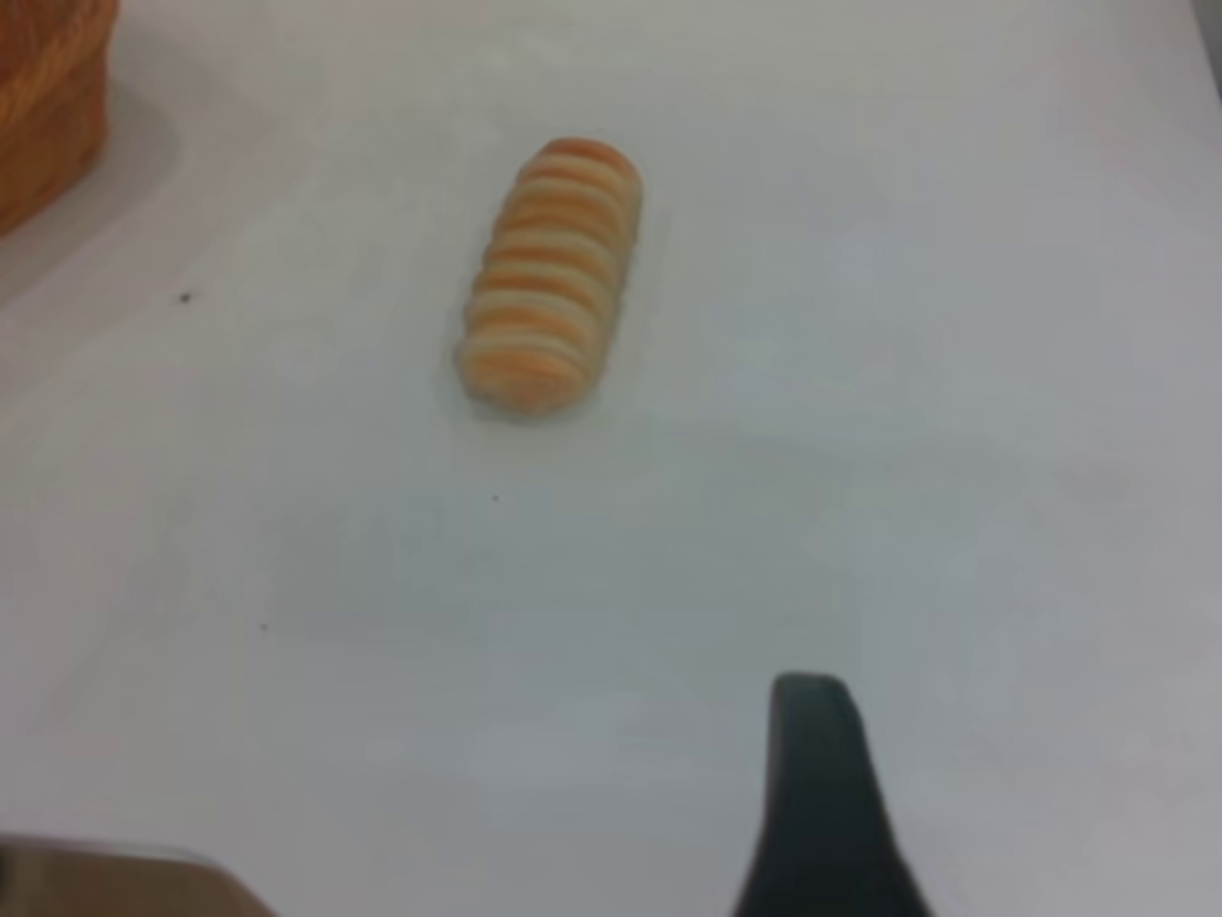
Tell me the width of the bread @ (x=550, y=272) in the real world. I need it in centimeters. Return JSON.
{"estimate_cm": 6.4}
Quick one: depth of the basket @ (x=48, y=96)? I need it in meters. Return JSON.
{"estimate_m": 0.478}
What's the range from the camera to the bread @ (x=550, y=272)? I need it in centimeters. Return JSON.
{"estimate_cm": 49.3}
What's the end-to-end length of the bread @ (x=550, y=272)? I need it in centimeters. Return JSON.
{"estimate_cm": 13.2}
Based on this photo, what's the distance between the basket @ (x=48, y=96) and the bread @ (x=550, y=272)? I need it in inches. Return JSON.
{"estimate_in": 8.5}
